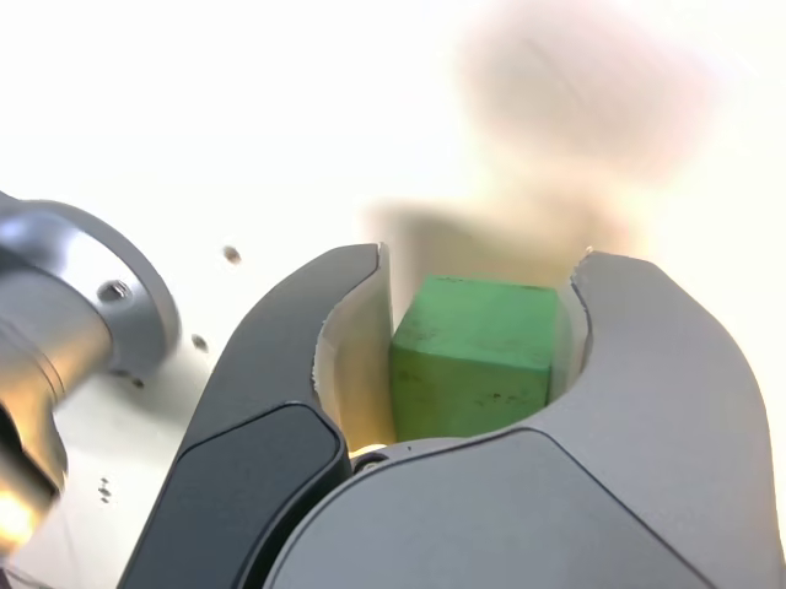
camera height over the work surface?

6 inches.

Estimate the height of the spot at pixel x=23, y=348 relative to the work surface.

2 inches.

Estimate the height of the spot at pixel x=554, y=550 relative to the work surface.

5 inches.

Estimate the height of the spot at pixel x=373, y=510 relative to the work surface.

5 inches.

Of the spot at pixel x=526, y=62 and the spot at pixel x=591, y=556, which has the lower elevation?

The spot at pixel x=526, y=62.

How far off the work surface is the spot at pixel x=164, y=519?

5 inches.

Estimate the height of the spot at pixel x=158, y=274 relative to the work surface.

0 inches.

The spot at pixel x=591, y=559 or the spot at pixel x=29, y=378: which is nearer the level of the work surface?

The spot at pixel x=29, y=378.

